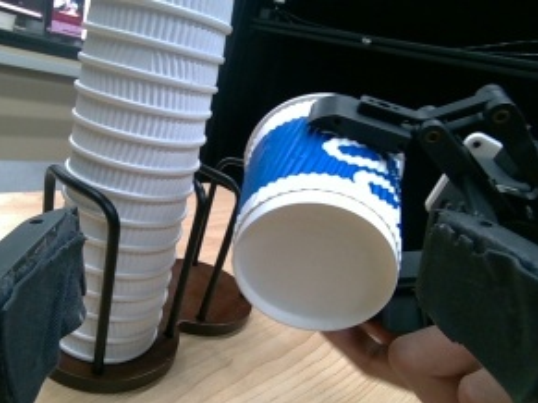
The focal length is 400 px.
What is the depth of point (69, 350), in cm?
25.6
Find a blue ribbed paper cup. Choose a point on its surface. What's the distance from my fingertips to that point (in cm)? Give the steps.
Where the fingertips would meet: at (244, 248), depth: about 11.4 cm
Blue ribbed paper cup: at (318, 233), depth: about 13.1 cm
Ahead = object depth - fingertip depth = 13.1 - 11.4 = 1.7 cm
Right of the fingertips: about 2.6 cm
Down from the fingertips: about -0.4 cm
Total distance = sqrt(ahead^2 + right^2 + down^2) = sqrt(1.7^2 + 2.6^2 + (-0.4)^2) = 3.1 cm
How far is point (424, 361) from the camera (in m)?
0.164
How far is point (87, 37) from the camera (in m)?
0.206
